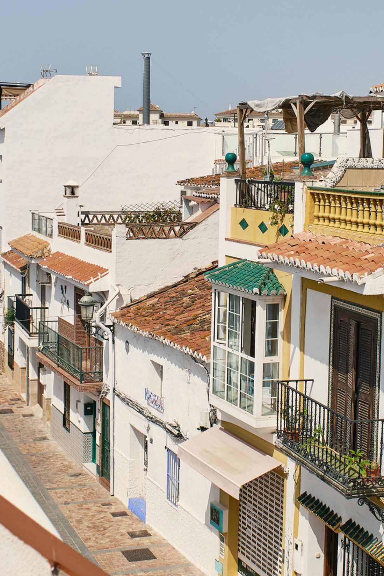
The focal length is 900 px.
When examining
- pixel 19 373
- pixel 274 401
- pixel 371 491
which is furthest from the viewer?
pixel 19 373

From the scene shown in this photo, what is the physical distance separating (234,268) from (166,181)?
839 inches

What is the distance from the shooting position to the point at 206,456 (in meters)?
16.6

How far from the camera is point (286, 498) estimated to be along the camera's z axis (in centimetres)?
1547

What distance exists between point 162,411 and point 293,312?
21.0 feet

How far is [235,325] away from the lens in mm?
15979

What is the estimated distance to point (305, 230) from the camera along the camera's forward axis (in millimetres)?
13974

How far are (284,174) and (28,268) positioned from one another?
1335 centimetres

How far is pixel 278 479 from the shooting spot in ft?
52.0

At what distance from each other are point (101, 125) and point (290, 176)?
17.6 meters

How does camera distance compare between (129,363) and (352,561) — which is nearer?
(352,561)

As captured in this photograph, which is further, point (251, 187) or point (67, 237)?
point (67, 237)

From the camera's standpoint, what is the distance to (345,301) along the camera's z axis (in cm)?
1294

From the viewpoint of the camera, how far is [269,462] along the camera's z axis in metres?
15.6

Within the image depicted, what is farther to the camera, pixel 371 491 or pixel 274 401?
pixel 274 401

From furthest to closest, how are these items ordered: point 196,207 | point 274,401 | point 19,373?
point 19,373 > point 196,207 > point 274,401

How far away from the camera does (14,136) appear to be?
35694 mm

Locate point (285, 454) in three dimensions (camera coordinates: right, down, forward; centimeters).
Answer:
(151, 268, 1456)

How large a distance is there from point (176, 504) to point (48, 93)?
69.2 ft

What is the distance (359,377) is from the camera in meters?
12.7

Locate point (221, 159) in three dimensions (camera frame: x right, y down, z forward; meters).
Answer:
(1.17, -5.13, 35.84)

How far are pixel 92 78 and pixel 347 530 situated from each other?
88.4ft

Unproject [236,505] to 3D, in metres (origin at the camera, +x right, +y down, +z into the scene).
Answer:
(0.86, 4.22, 17.56)
